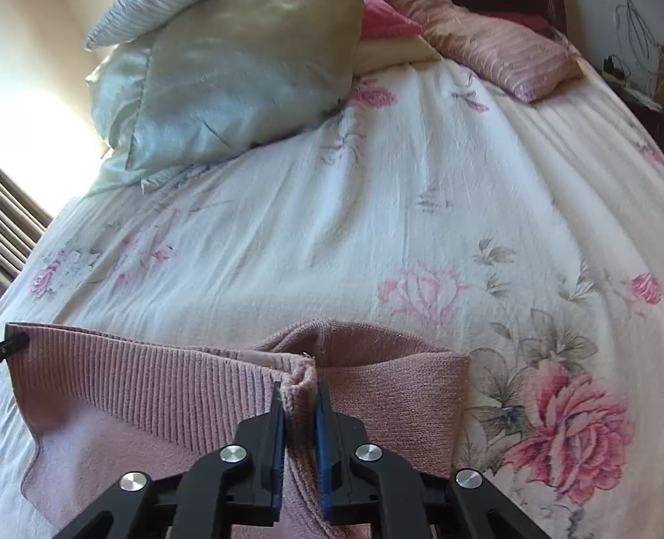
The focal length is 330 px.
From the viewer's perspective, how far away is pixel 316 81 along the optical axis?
480 millimetres

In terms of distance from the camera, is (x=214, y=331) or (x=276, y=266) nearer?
(x=214, y=331)

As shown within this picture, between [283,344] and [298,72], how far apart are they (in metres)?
0.450

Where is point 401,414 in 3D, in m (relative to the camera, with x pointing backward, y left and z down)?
(-0.195, -0.047, 0.093)

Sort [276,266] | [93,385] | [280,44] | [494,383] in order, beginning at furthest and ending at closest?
[280,44] → [276,266] → [494,383] → [93,385]

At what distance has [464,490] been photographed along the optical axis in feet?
0.192

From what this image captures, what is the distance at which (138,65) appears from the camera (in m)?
0.523

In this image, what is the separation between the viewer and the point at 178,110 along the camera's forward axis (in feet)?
1.644

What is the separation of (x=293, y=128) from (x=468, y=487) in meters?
0.566

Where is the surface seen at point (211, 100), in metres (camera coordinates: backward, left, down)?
(-0.488, 0.200, -0.303)

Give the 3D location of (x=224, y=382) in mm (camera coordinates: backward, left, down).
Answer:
(-157, 56, 59)

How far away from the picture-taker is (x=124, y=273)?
0.408 meters

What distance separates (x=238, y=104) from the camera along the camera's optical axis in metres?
0.490

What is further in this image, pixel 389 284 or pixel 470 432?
pixel 389 284

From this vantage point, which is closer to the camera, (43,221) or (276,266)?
(276,266)

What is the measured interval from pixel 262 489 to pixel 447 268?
262 mm

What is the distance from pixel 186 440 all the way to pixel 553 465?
0.827 feet

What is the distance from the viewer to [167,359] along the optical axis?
0.168 metres

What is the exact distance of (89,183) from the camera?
0.715 metres

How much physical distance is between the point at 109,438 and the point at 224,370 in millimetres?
115

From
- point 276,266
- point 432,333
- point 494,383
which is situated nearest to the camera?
point 494,383

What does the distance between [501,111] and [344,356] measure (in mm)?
494

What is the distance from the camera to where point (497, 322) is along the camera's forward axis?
0.238 meters
